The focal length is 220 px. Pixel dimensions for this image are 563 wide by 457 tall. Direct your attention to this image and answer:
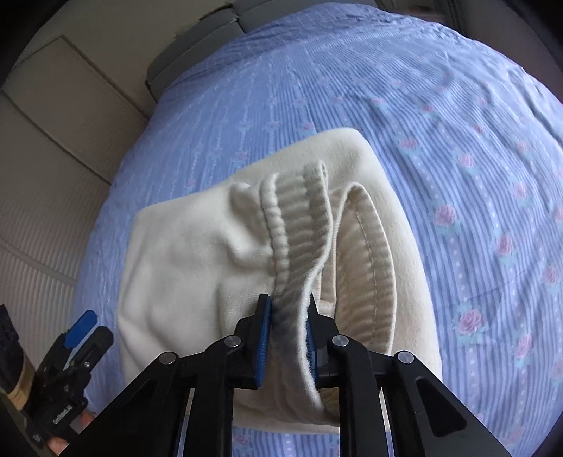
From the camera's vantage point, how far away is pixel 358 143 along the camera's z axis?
168 millimetres

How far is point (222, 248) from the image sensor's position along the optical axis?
154 millimetres

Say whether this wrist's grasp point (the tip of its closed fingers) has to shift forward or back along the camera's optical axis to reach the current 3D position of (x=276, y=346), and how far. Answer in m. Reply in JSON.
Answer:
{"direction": "back", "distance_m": 0.033}

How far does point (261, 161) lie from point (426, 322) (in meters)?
0.192

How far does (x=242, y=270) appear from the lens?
141 mm

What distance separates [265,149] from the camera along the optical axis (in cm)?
27.3

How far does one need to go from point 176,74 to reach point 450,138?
1746mm

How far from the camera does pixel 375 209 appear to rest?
14.1 cm

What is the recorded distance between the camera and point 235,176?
204 millimetres

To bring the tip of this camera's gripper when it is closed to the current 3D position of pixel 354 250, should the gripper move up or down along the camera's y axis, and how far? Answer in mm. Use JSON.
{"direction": "up", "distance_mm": 31}

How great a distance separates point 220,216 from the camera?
0.166m

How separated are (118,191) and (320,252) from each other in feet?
2.737

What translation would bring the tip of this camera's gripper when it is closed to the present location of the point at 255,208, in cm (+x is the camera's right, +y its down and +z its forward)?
(-2.1, -5.9, 1.6)

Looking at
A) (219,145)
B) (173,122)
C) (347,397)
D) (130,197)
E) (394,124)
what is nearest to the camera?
(347,397)

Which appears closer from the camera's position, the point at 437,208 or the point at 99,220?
the point at 437,208

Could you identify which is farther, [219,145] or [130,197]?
[130,197]

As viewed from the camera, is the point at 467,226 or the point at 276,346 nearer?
the point at 276,346

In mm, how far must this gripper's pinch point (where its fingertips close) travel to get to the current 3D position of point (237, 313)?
32

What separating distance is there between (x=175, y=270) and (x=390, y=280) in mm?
166

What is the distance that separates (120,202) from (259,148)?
21.44 inches

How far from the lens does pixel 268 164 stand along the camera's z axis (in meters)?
0.192

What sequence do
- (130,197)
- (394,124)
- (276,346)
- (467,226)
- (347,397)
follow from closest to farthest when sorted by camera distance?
(347,397) < (276,346) < (467,226) < (394,124) < (130,197)

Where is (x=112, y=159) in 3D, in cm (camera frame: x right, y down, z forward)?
(-147.7, -70.8, 131.3)

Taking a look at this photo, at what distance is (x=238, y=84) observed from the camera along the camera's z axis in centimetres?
46.1

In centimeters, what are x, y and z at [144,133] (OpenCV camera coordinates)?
(-81.2, -63.0, 94.7)

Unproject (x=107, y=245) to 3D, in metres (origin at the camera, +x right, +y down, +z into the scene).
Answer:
(-0.488, 0.010, 0.450)

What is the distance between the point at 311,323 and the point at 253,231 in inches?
3.06
